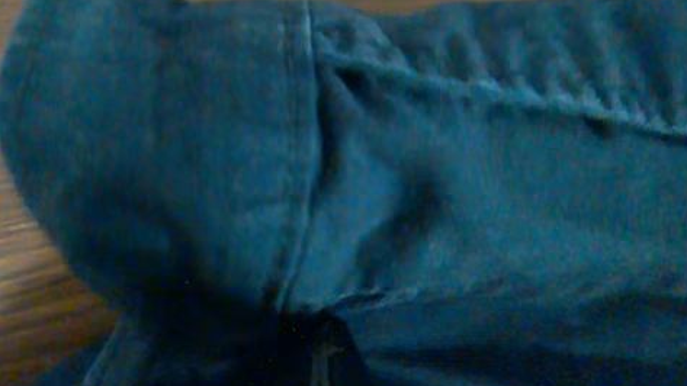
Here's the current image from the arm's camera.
the spot at (x=249, y=360)/the spot at (x=539, y=171) farther from lens: spot at (x=539, y=171)
the spot at (x=54, y=108) z-depth (centimeters): 9
the spot at (x=661, y=215) behind the spot at (x=96, y=148) (depth) (centimeters): 4
the spot at (x=71, y=209) depth value (centimeters): 9
the spot at (x=249, y=360) to the spot at (x=54, y=108) dist (centimeters): 6
measured distance the spot at (x=71, y=209) to the spot at (x=539, y=171) (centimeters): 11
the spot at (x=365, y=115) distance to camera (centimeters): 10
